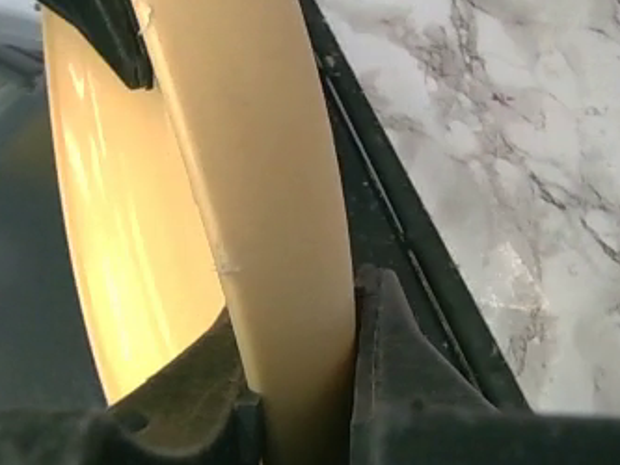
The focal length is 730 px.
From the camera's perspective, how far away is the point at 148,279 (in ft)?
0.782

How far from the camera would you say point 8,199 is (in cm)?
77.1

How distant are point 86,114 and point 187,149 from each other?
6.82 inches

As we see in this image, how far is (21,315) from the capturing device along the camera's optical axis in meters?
0.699

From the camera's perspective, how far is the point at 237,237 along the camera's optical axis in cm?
8.7

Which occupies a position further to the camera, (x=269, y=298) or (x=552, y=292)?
(x=552, y=292)

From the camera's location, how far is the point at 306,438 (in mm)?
100

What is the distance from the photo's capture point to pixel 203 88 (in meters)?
0.084

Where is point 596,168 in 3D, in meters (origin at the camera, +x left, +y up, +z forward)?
(-0.157, 0.035, 0.390)

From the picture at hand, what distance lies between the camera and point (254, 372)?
0.091 metres

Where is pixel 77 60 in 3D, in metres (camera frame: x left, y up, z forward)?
(0.075, 0.056, 0.238)

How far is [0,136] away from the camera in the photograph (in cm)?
82.0

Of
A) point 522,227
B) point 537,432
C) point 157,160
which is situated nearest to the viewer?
point 537,432

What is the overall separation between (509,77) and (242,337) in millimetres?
387

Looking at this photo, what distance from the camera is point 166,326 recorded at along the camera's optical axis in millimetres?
233

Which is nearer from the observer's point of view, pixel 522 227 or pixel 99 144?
pixel 99 144

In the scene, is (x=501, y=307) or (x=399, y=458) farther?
(x=501, y=307)

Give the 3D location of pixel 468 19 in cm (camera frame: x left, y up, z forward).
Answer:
(-10.4, 14.0, 46.8)

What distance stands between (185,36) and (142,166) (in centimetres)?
15.3

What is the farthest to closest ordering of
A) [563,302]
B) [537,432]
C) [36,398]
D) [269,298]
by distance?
[36,398] → [563,302] → [269,298] → [537,432]

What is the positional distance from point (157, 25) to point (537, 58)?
0.389 m

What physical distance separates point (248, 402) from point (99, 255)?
0.574 ft

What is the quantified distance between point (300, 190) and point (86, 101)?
0.169m
